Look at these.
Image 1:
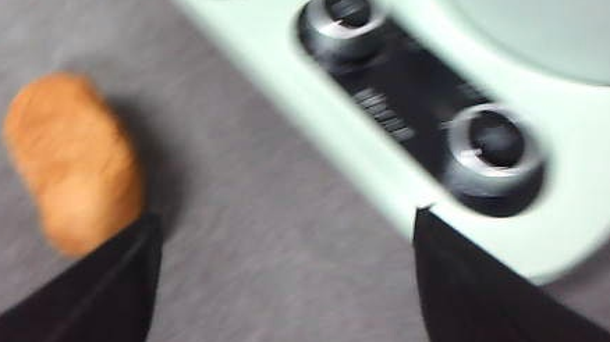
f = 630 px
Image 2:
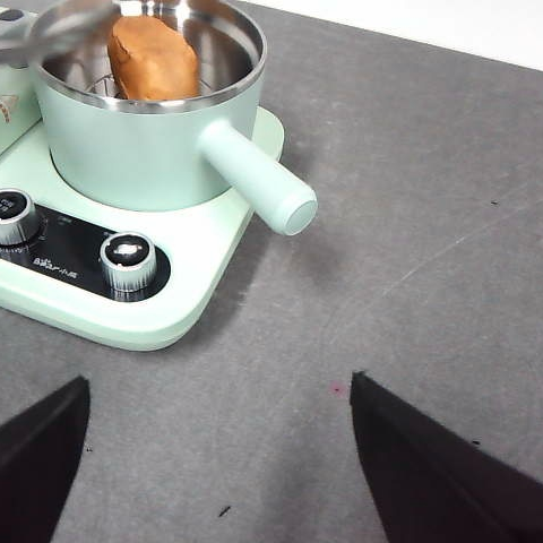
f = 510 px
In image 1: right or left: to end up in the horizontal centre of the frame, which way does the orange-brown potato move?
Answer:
right
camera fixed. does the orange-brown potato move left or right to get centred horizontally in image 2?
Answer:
right
